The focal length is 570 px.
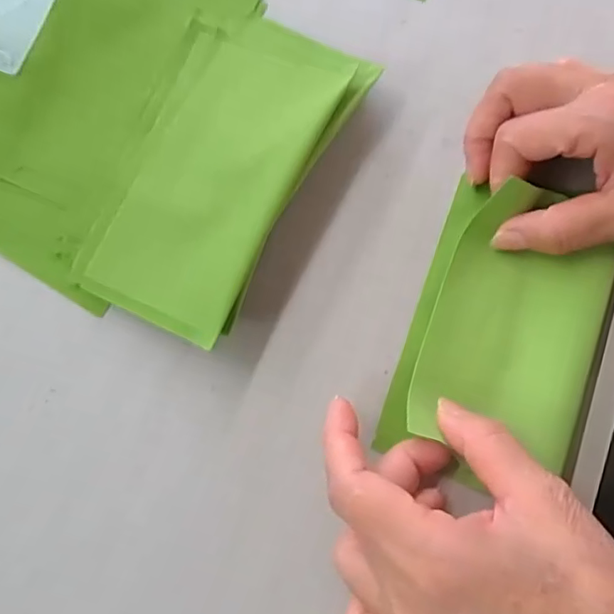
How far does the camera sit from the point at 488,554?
0.188 meters

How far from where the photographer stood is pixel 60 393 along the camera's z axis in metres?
0.278

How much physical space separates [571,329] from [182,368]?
18.5 centimetres

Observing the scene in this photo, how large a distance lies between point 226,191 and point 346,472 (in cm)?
14.0

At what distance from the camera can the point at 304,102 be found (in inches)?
10.84

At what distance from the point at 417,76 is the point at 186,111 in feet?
0.403

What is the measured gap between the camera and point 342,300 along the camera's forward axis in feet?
0.924

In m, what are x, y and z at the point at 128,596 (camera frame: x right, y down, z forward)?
(-0.076, 0.124, 0.257)

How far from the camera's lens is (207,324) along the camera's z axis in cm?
25.7

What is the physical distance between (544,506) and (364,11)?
263 mm

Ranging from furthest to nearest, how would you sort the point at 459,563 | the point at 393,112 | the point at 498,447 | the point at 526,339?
the point at 393,112 → the point at 526,339 → the point at 498,447 → the point at 459,563

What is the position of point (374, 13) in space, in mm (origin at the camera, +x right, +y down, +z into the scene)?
(37, -161, 306)

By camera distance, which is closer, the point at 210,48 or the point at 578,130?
the point at 578,130

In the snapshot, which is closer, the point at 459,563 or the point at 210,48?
the point at 459,563

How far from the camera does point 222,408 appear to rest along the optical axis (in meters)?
0.273

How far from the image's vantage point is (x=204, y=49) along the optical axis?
29.9cm

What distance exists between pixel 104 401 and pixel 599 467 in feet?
0.752

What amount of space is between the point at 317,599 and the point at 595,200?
21.5 centimetres

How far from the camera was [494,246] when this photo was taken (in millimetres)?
272

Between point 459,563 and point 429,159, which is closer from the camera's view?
point 459,563

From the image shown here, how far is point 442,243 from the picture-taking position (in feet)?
0.922

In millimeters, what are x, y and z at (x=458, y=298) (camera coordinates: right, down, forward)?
(74, -4, 275)

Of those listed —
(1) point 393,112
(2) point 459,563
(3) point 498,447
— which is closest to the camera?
(2) point 459,563
